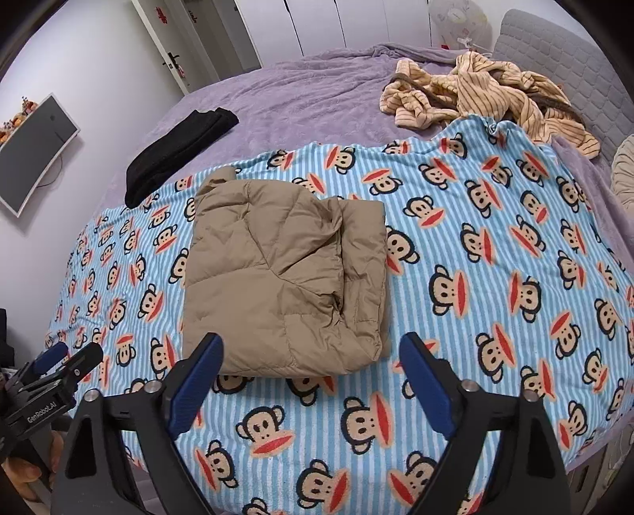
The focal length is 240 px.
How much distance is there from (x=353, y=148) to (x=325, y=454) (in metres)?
0.593

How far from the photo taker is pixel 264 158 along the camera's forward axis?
1.801ft

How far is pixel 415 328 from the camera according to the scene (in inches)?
12.65

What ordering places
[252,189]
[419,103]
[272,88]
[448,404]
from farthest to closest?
1. [272,88]
2. [419,103]
3. [252,189]
4. [448,404]

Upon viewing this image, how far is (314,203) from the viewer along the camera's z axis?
1.044ft

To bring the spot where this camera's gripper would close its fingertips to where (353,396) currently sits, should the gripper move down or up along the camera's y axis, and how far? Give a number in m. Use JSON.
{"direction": "down", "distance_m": 0.133}

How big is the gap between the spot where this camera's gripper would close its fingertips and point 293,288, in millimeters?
143

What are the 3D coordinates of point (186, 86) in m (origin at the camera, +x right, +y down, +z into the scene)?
(-1.140, -1.692, 1.541)

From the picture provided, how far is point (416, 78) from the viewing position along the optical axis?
0.544 m

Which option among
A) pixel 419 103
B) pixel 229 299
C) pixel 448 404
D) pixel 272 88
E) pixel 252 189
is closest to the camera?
pixel 448 404

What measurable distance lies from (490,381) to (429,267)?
0.209 metres

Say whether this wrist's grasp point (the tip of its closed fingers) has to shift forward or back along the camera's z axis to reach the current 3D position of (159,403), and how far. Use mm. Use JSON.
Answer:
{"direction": "back", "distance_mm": 66}

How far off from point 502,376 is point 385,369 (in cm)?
19.2

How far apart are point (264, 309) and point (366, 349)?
116 mm

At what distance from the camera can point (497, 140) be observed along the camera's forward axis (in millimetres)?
374

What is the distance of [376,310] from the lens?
0.269m

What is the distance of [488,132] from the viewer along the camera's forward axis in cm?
35.9

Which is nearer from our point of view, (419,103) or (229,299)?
(229,299)

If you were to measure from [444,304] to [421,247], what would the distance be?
0.105 metres

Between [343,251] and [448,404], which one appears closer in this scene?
[448,404]

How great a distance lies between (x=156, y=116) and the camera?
1456 millimetres

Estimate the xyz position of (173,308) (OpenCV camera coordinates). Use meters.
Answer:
(-0.264, 0.074, 0.412)

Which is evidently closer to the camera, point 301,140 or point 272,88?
point 301,140

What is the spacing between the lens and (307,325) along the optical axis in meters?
0.254

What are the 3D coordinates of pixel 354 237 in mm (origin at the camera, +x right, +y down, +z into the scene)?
(58, -43, 316)

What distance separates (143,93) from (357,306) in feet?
7.541

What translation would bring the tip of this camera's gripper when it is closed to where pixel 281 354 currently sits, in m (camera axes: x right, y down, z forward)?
(-0.030, 0.049, 0.107)
